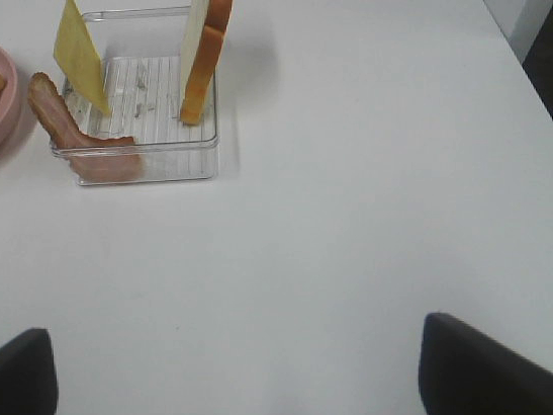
Does shifting the gripper leftward increase its distance from the top slice at pixel column 201, row 46? Reply YES or NO.
=> NO
in the frame, does the top slice at pixel column 201, row 46 sit left or right of the bacon at pixel column 45, row 101?
=> right
